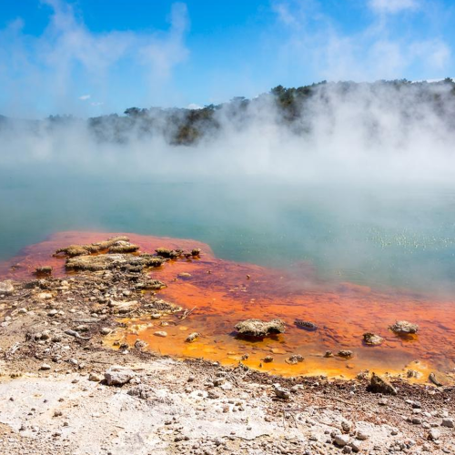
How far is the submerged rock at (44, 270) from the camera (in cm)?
763.3
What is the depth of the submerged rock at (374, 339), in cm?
507.0
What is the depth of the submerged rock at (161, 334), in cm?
501.6
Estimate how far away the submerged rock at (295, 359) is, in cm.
453.1
